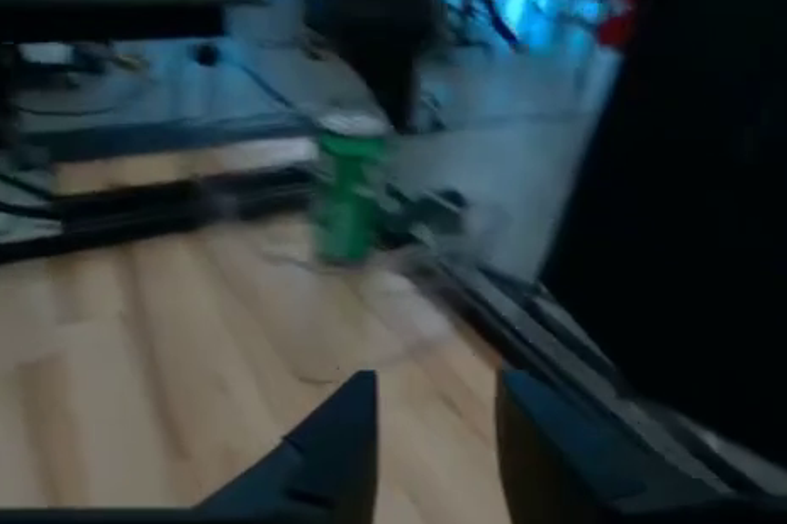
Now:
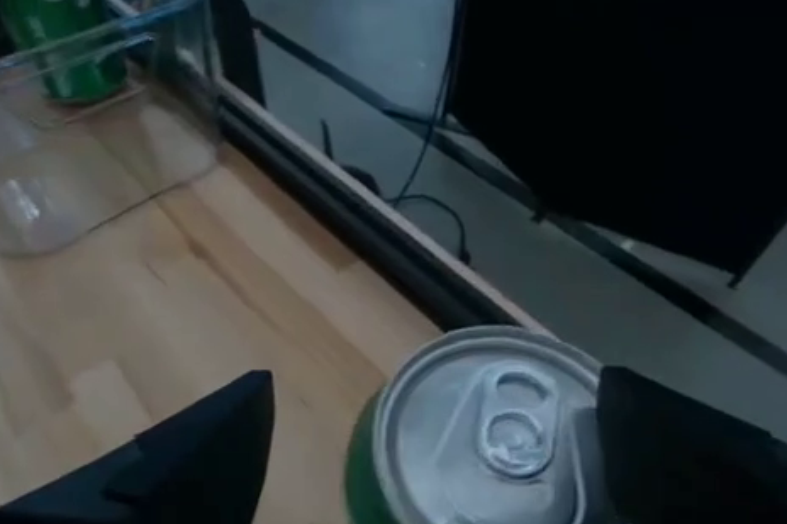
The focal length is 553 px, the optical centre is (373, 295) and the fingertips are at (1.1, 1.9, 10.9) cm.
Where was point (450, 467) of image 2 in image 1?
out of view
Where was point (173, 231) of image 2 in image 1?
[427, 382]
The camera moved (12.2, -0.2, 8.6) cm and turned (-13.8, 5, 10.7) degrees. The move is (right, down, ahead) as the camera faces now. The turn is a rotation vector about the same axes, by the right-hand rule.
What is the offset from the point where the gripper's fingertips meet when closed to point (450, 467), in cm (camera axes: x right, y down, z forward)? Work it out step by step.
Match in image 1: out of view, so can't triangulate
Depth ≈ 9.8 cm
Right of the camera = (x - centre x) · depth / focal length = (450 - 373) · 9.8 / 553 = 1.4 cm
Down from the camera = (y - centre y) · depth / focal length = (467 - 295) · 9.8 / 553 = 3.0 cm
From the fingertips = (right, down, depth) - fingertips = (1.4, 3.0, 9.8) - (1.1, 1.9, 10.9) = (0.3, 1.1, -1.1) cm
Would closing now pinch that exact spot? yes
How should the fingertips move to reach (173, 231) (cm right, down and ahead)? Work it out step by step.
Match in image 1: (427, 382)
Lens distortion: small
Without the rotation = (427, 382) rotated by (13.8, -5, -10.7) degrees = (381, 242)
Disparity in x = 381 - 173 = 208 px
Pixels from centre = 381 - 373 = 8 px
Depth = (focal length · move right - pixels from centre · move ahead) / disparity = (553 · 12.2 - 8 · 8.6) / 208 = (6746.6 - 68.8) / 208 = 6677.8 / 208 = 32.1 cm
Right of the camera = (x - centre x) · depth / focal length = (173 - 373) · 32.1 / 553 = -11.6 cm
Down from the camera = (y - centre y) · depth / focal length = (231 - 295) · 32.1 / 553 = -3.7 cm
From the fingertips = (right, down, depth) - fingertips = (-11.6, -3.7, 32.1) - (1.1, 1.9, 10.9) = (-12.7, -5.6, 21.2) cm
Would closing now pinch that exact spot? no
